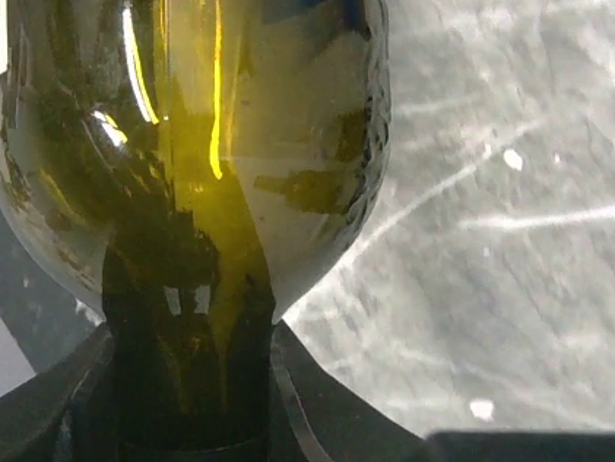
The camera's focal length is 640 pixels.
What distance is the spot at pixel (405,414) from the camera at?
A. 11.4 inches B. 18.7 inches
A

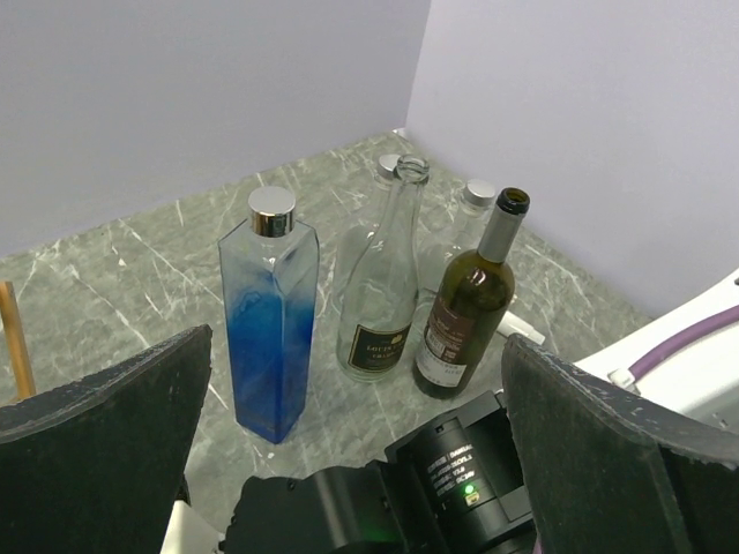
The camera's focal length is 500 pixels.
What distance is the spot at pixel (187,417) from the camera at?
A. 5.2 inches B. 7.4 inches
A

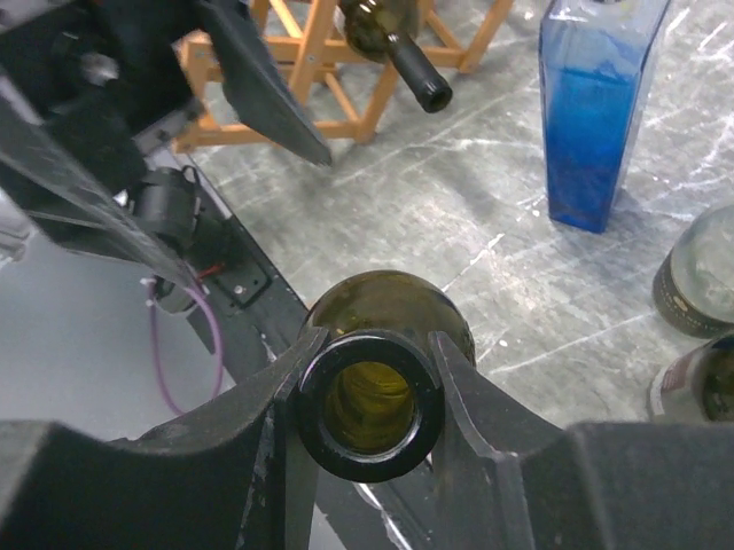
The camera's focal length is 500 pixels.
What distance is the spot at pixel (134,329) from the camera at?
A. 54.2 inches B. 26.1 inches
B

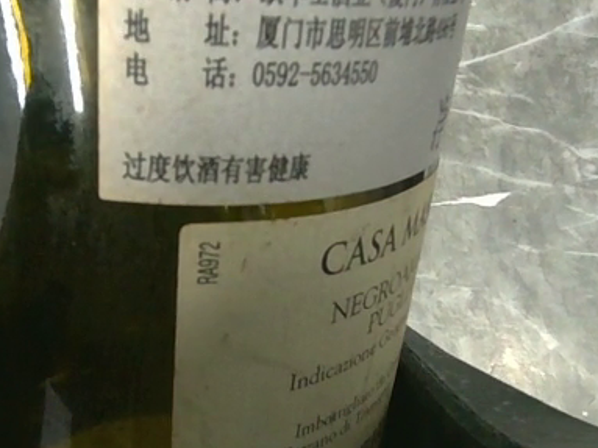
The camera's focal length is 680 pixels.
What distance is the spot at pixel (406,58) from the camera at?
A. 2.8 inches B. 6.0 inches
A

